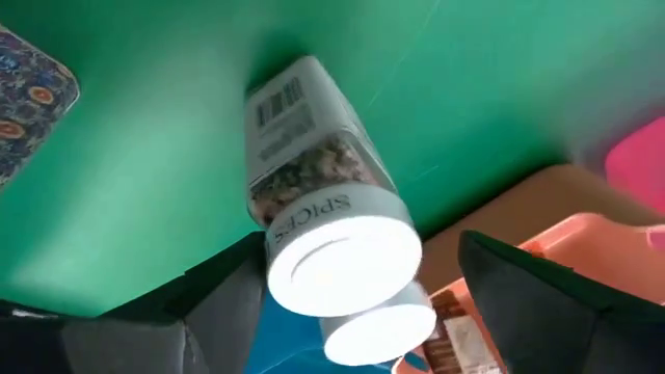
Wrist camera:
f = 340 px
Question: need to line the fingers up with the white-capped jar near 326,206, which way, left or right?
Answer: left

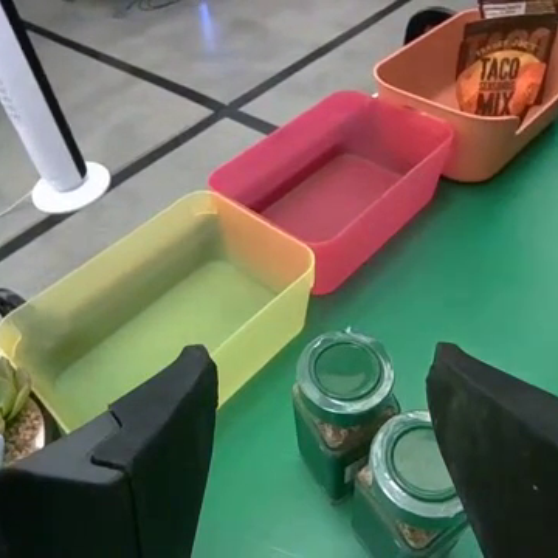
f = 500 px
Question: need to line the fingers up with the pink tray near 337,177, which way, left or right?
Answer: right

